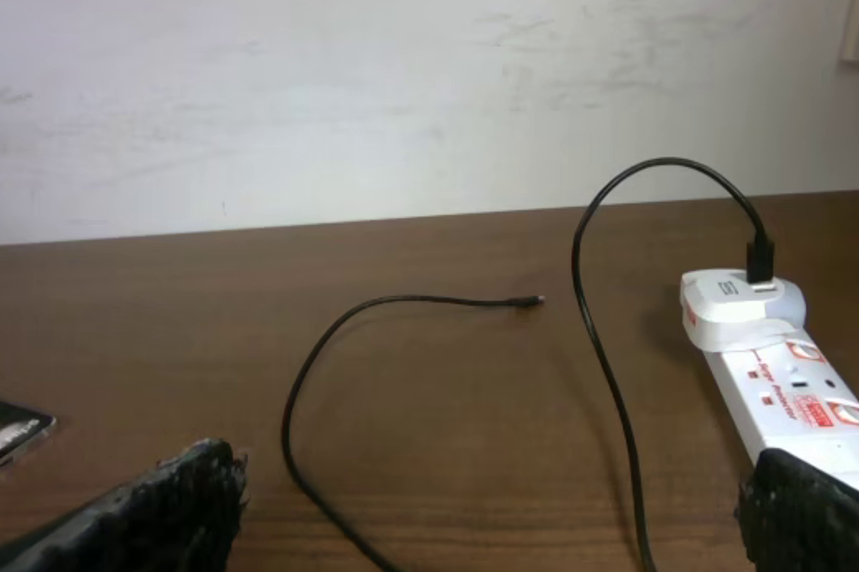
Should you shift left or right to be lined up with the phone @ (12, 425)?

The answer is left.

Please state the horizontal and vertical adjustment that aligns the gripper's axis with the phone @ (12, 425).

It's 333 mm to the left and 173 mm down.

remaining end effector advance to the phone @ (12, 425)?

The phone @ (12, 425) is 213 mm ahead.

